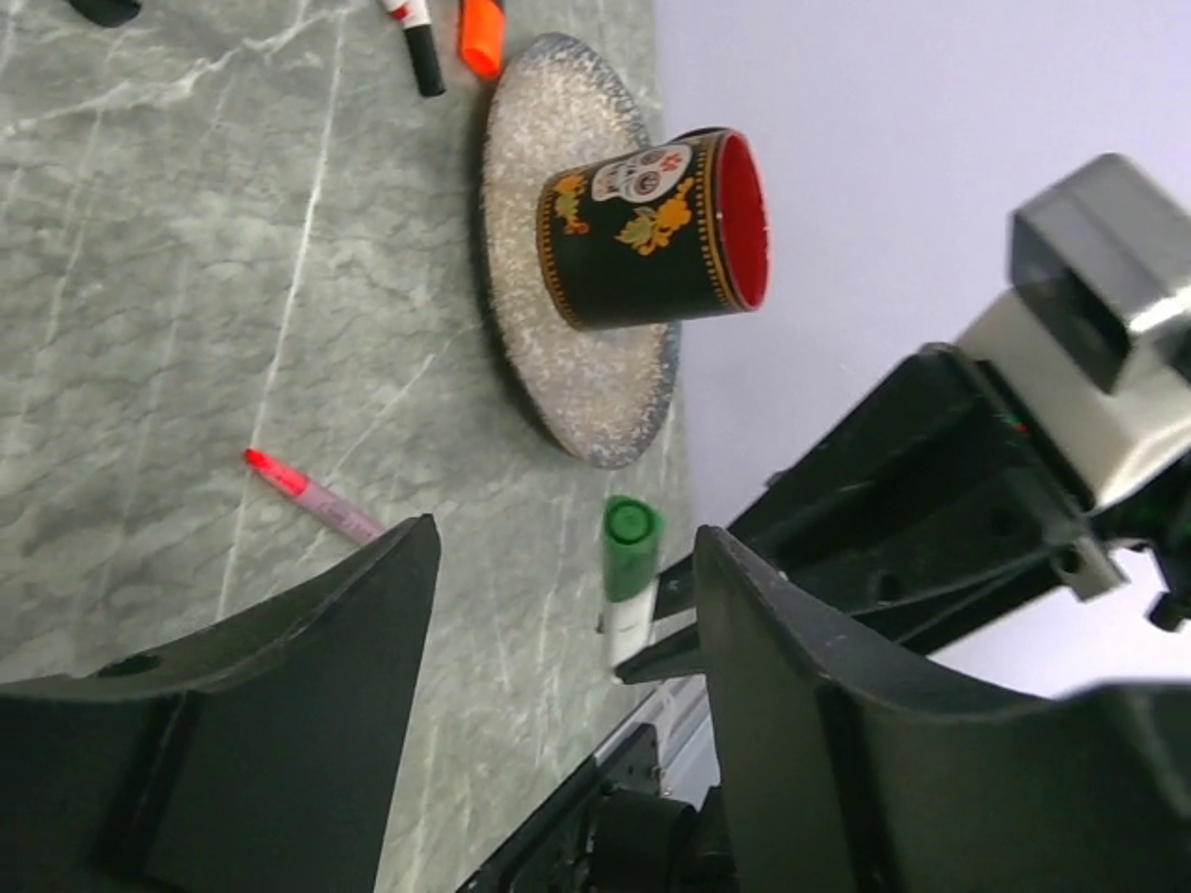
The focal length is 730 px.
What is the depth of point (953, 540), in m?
0.183
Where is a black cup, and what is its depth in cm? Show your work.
Position in the image: (652, 237)
Edge pixels: (641, 152), (663, 322)
Size in pixels = sqrt((663 - 641)^2 + (322 - 152)^2) = 171 px
Real size: about 9.6 cm
Depth = focal length * real size / size in pixels = 730 * 9.6 / 171 = 41.0 cm
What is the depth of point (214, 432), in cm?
25.3
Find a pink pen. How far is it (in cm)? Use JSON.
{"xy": [304, 492], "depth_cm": 27.6}
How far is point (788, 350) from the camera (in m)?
0.661
